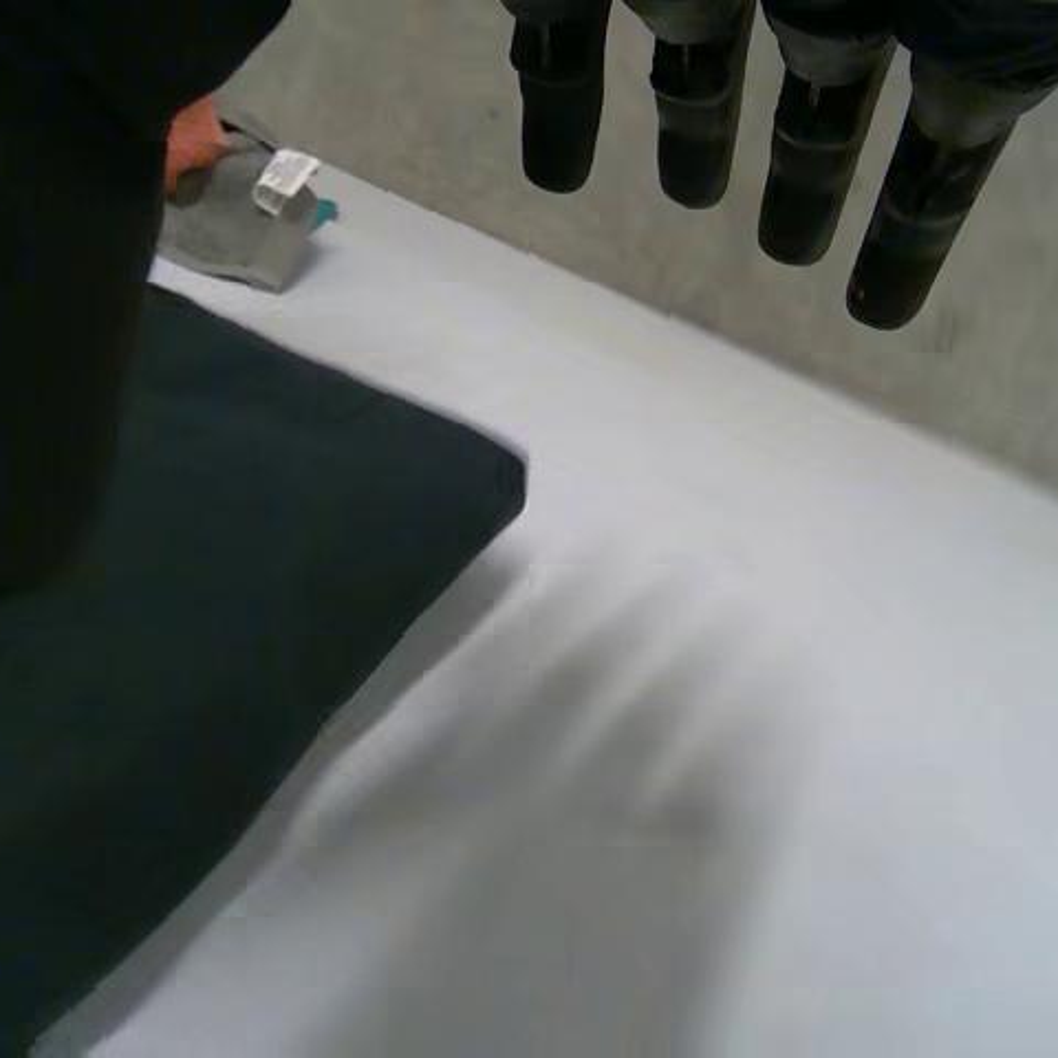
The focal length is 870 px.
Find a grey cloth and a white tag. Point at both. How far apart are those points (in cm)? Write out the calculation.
Grey cloth: pixel (217, 232), depth ≈ 47.9 cm
White tag: pixel (292, 170), depth ≈ 49.3 cm
Offset across the image ≈ 5.5 cm
Depth offset = 49.3 - 47.9 = 1.4 cm
Distance = sqrt(offset across the image^2 + depth offset^2) = sqrt(5.5^2 + 1.4^2) = 5.7 cm
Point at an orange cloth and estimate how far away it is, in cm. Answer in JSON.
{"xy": [199, 142], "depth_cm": 50.2}
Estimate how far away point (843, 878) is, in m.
0.227
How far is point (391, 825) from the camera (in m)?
0.201
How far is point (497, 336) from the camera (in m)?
0.526
